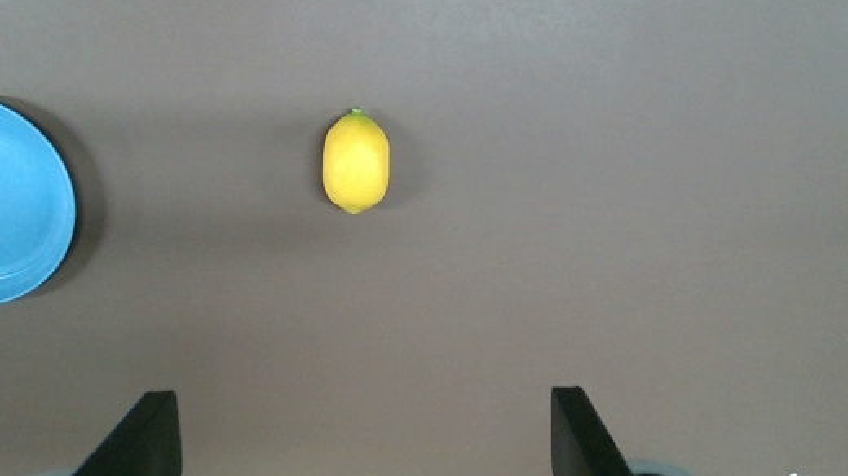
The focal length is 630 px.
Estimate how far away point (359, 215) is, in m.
0.607
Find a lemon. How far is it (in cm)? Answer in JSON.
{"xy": [356, 168], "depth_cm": 53.5}
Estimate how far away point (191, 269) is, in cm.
61.3
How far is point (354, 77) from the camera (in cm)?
58.1
